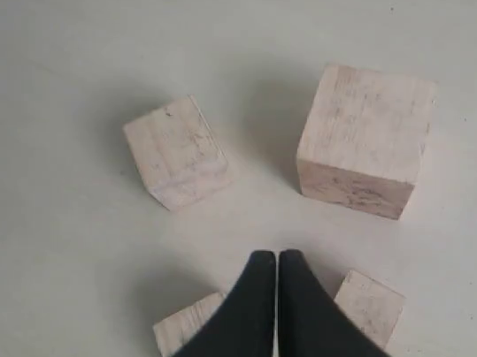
To push the largest cube near x=368, y=138 toward the second-largest cube near x=177, y=152, should I put my hand on the right or left side of the largest cube near x=368, y=138, as seen from the camera? Format: JSON
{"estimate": "right"}
If the robot collected items in top-down order as shown in the photo, which of the largest cube near x=368, y=138 or the smallest cube near x=373, y=307 would be collected earlier? Format: JSON
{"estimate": "the largest cube"}
If the largest cube near x=368, y=138 and the second-largest cube near x=177, y=152 exchange spots in this image, where does the largest cube near x=368, y=138 sit relative to the second-largest cube near x=177, y=152, left or right? Format: JSON
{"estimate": "left"}
With respect to the smallest cube near x=373, y=307, does a leftward slide of the gripper in the camera image move it away from it or toward it? Format: JSON
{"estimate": "away from it"}
